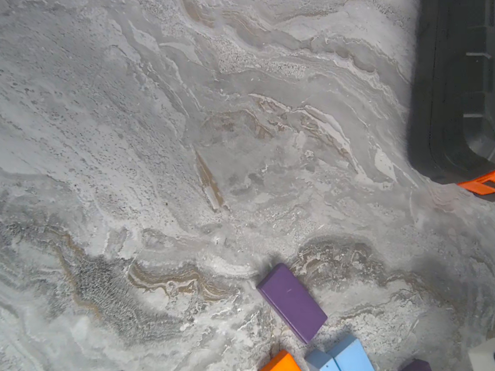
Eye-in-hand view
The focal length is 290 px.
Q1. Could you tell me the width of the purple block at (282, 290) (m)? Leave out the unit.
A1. 0.030

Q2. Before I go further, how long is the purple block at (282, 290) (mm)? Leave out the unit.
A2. 62

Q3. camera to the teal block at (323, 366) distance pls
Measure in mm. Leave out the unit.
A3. 231

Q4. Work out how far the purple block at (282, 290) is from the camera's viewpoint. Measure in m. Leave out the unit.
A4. 0.242

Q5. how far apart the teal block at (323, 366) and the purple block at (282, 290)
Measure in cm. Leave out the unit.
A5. 6.4

